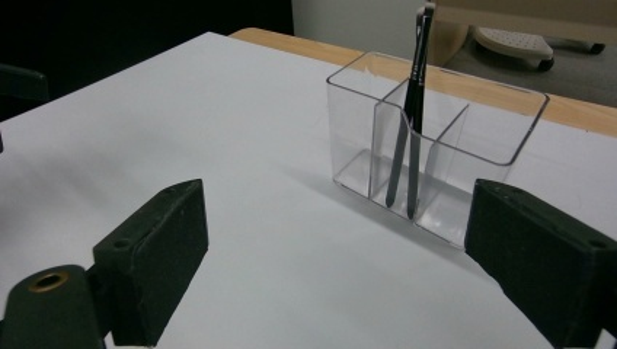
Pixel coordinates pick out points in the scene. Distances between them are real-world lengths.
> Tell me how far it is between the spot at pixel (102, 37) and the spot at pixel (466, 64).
1.628 m
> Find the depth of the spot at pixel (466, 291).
0.208 m
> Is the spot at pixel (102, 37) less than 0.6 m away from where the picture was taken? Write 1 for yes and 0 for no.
0
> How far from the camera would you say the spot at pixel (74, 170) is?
0.336 m
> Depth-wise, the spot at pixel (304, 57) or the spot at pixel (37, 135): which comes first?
the spot at pixel (37, 135)
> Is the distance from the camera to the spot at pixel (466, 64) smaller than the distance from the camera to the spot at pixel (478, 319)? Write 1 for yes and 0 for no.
0
